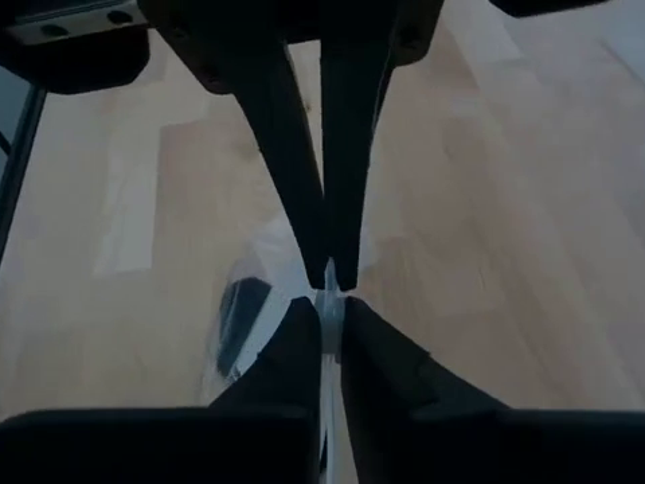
Input: For this image, determine the depth of point [132, 114]. Tell me briefly.
Output: Depth: 363 mm.
Input: depth of point [484, 110]
Tell me briefly.
Output: Somewhere near 332 mm.
Input: Using depth, how far is point [160, 336] from point [484, 110]? Tell me briefly.
Output: approx 276 mm
Input: Can you tell how far point [500, 26] is from the camera? Tell me briefly.
Output: I'd estimate 380 mm.
Input: So how far is point [164, 365] from point [500, 26]? Tell me briefly.
Output: Best guess: 374 mm.
